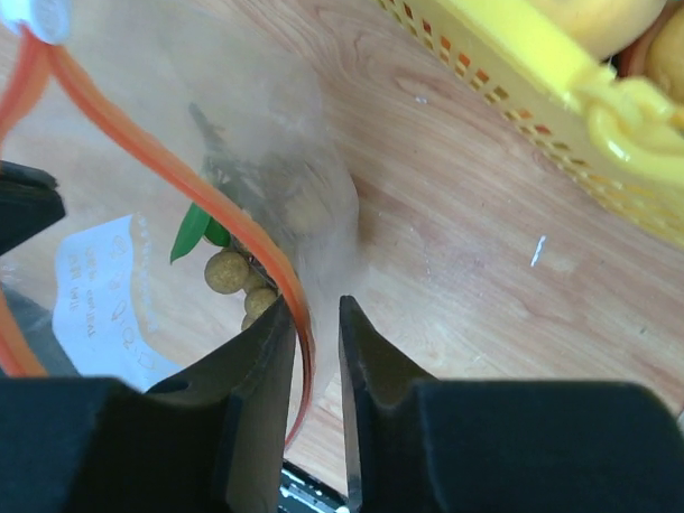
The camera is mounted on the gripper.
| distance camera to the spot at pixel [434, 129] (cm) | 35 |
| range to the spot at pixel [108, 115] (cm) | 12 |
| depth of the spot at pixel [496, 1] (cm) | 12 |
| farther target (the spot at pixel [465, 47], the spot at pixel [307, 165]) | spot at pixel [307, 165] |
| the spot at pixel [395, 188] vs the spot at pixel [665, 45] nearer | spot at pixel [665, 45] |
| Euclidean distance the spot at pixel [395, 188] to the spot at pixel [307, 165] (cm) | 8 |
| 3D distance between the spot at pixel [496, 1] and the spot at pixel [108, 115] (cm) | 12 |
